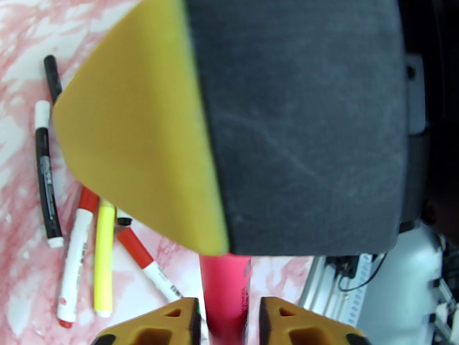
1. For this frame, decide whether the end effector is aligned with the yellow pen at pixel x=101, y=254 to within 2 in. (yes/no)
No
2. Would moving the gripper 2.6 in in its pointing direction leave it still before the red cap at pixel x=127, y=236? (yes/no)
Yes
3. What move do the gripper fingers need, in their own frame, to reach the pink pen at pixel x=226, y=275? No need to be exact.
Right: 0 in, then up: 1 in, then back: 0 in
4. Estimate the camera's range to the yellow pen at pixel x=101, y=254. No need to be exact.
About 8 in
5. How far must the arm move sideways so the gripper is aligned with the red cap at pixel x=127, y=236? No need to be exact.
Left: 3 in
